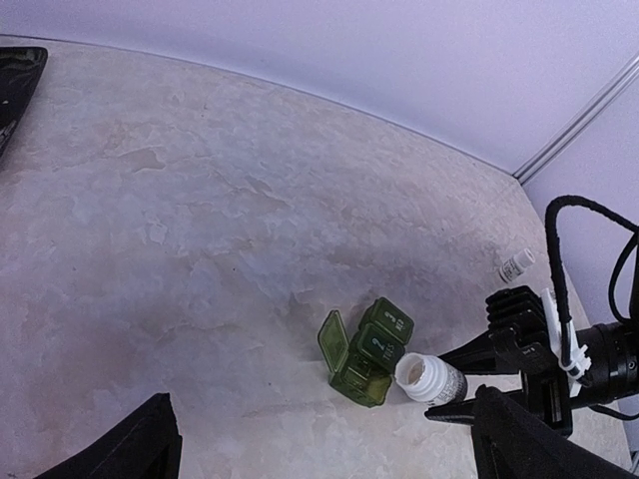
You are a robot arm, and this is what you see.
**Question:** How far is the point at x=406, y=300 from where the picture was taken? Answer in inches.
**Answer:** Along the camera's viewing axis, the point at x=406, y=300 is 13.4 in out.

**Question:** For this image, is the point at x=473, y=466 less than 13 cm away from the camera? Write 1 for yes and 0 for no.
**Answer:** 0

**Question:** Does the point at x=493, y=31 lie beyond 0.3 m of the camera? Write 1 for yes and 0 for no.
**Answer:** 1

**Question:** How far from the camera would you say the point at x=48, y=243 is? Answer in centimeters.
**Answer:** Seen from the camera, the point at x=48, y=243 lies at a depth of 19.9 cm.

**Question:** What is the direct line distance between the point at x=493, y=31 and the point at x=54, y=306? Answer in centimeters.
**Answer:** The segment joining the point at x=493, y=31 and the point at x=54, y=306 has a length of 65.9 cm.

